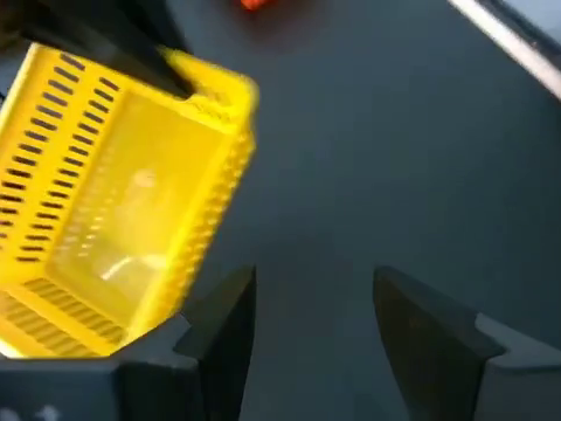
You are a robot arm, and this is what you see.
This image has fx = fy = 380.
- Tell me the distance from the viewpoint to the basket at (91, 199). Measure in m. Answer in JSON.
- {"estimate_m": 0.224}
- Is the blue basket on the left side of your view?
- There is a basket on the left, but it is yellow, not blue.
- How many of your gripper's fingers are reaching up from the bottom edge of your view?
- Two fingers are reaching up from the bottom edge.
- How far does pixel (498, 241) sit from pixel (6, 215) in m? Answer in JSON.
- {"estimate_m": 0.308}
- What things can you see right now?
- I can see a yellow slotted basket, black gripper parts, a dark surface, a bit of something red at the top and a pale strip in the top right corner.
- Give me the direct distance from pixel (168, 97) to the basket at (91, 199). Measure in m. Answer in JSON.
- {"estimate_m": 0.078}
